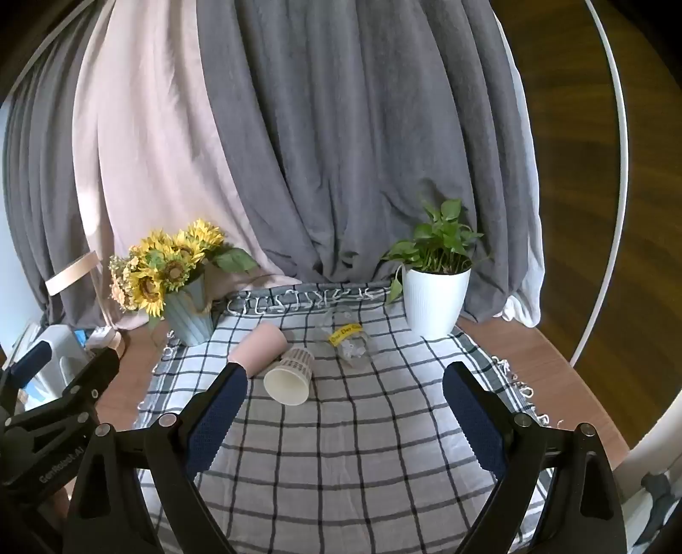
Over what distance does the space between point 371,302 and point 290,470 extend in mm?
449

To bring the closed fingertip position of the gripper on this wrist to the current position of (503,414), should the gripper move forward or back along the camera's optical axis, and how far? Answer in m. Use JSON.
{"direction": "back", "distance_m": 0.061}

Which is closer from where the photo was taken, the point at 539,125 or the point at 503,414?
the point at 503,414

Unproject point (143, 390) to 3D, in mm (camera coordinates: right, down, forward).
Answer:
(-439, 215, 419)

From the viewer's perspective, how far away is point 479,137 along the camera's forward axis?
39.0 cm

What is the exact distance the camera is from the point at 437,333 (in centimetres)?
52.3

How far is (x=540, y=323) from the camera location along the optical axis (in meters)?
0.502

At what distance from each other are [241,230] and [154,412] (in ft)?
1.543

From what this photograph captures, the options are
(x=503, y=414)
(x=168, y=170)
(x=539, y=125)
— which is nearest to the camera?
(x=503, y=414)

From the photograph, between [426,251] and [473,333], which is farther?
[473,333]

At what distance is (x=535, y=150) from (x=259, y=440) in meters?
0.772

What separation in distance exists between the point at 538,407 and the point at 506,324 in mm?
252

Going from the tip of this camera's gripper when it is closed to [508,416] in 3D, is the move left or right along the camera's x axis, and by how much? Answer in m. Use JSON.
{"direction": "right", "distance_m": 0.052}

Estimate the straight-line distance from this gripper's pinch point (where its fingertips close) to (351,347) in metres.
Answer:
0.389

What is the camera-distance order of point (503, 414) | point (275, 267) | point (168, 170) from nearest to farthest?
point (503, 414) → point (168, 170) → point (275, 267)

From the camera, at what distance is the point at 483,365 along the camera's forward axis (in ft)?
1.418

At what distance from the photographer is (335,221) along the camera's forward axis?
60.8cm

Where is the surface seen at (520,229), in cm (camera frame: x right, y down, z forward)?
(36.6, -13.2, 44.6)

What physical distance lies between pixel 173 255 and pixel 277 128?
0.335 m

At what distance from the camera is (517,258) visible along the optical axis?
47.6 centimetres

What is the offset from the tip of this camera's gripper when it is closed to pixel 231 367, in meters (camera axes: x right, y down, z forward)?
(-0.048, -0.005, -0.029)

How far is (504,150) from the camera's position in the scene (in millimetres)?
392

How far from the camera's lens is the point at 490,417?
0.068 m

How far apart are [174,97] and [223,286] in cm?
50.5

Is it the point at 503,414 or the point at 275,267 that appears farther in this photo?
the point at 275,267

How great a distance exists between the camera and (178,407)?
386mm

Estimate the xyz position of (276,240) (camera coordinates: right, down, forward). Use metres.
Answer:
(-0.177, -0.135, 0.660)
